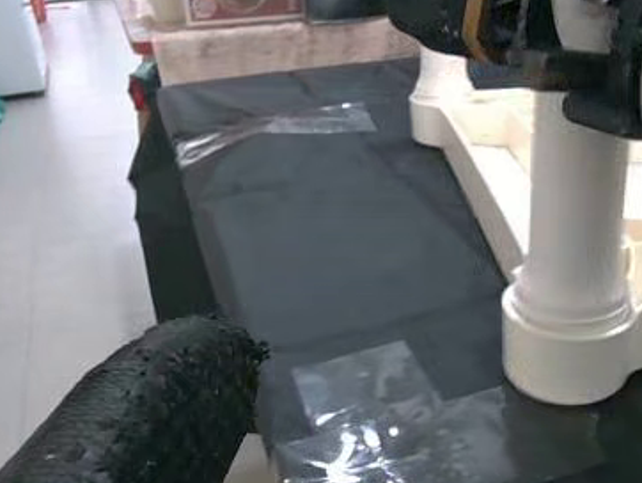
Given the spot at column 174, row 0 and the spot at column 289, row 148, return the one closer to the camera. Pretty sure it's the spot at column 289, row 148.
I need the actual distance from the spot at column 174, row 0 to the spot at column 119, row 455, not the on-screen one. 119.4 cm
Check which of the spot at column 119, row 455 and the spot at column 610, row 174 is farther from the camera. That's the spot at column 610, row 174.
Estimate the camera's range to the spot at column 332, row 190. The depth is 51.1 cm.
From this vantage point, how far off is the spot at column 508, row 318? Around 29.6 cm.
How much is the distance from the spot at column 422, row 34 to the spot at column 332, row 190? Estimated: 24.8 cm.
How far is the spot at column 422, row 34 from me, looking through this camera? 26.9 cm or so.
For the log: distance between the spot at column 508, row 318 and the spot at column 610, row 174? Estimated: 7.6 cm.
